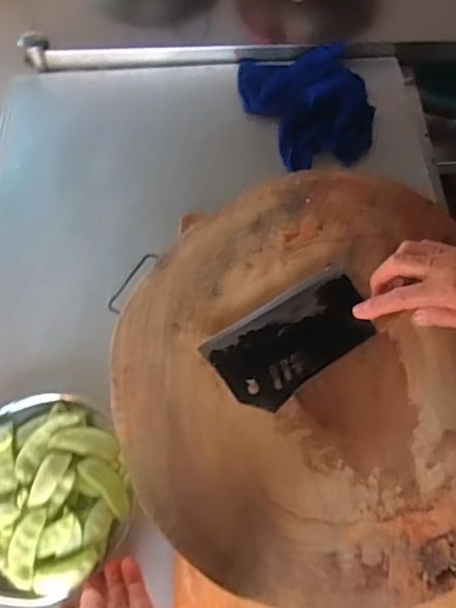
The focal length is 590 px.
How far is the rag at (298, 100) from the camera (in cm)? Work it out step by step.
Endpoints: (243, 107), (374, 107)
Actual size ≈ 19.2 cm
Apparent size = 374 − 243 = 131 px
Distance = focal length × actual size / apparent size = 590 × 19.2 / 131 = 86.5 cm
